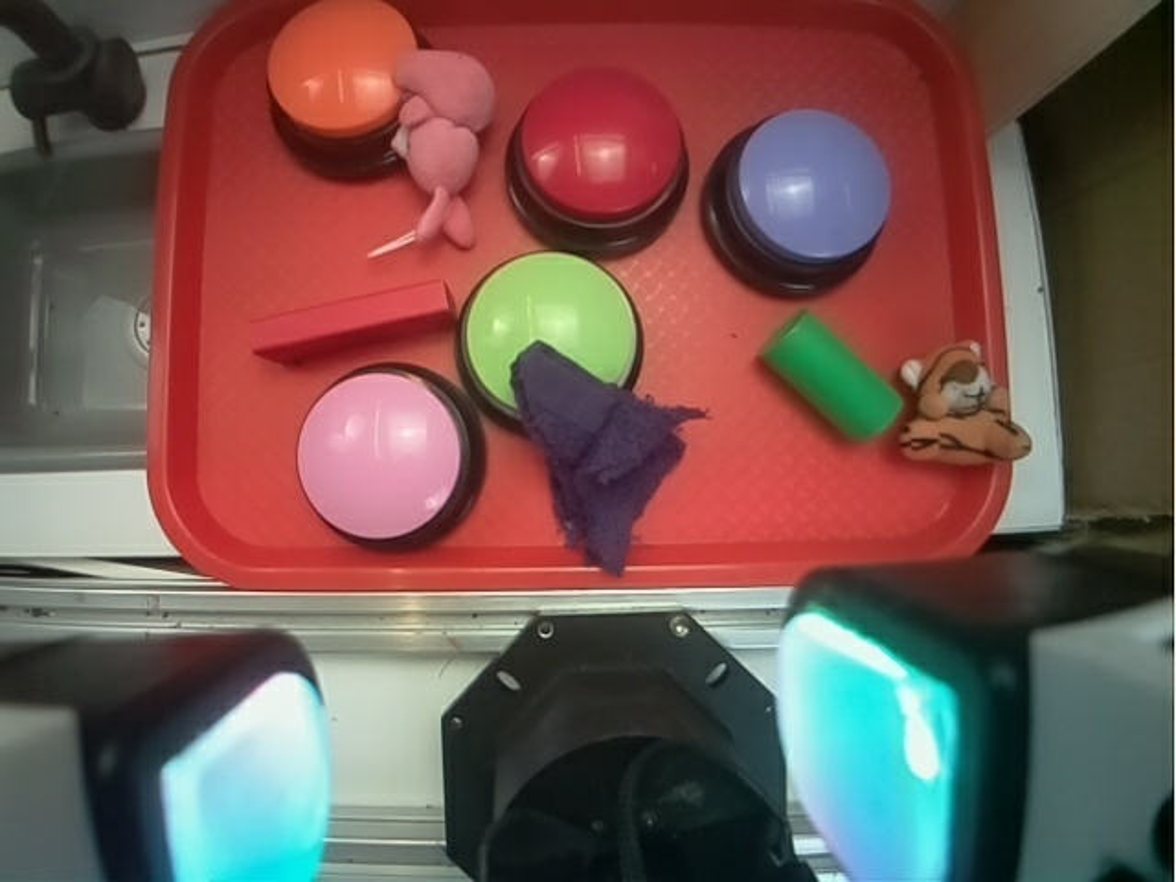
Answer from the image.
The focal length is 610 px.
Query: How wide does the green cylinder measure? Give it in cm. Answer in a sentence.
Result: The green cylinder measures 3.0 cm across.
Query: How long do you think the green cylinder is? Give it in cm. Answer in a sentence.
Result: Physically, the green cylinder is about 6.7 cm in length.
